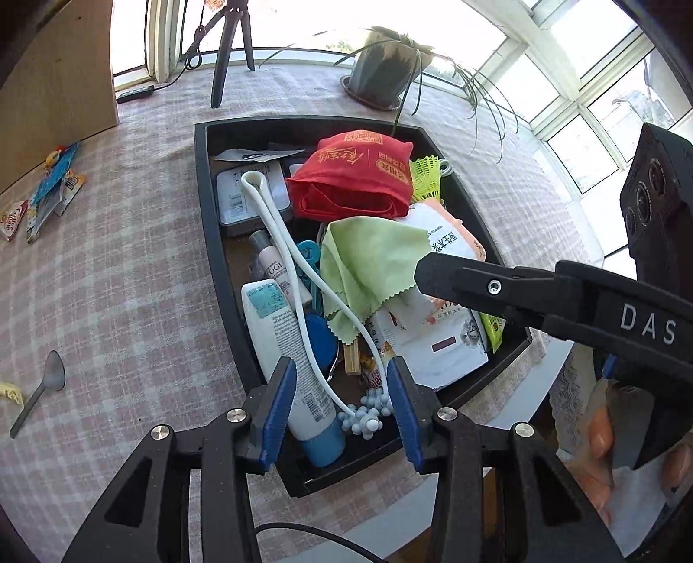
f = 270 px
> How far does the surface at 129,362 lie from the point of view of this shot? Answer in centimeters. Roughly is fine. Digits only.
17
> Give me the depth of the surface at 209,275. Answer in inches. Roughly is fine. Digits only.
9
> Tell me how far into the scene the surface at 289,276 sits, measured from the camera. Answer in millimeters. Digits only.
188
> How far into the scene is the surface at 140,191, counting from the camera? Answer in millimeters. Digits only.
212
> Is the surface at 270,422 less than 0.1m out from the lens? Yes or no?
yes
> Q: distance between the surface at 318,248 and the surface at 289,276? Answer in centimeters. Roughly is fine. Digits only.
4
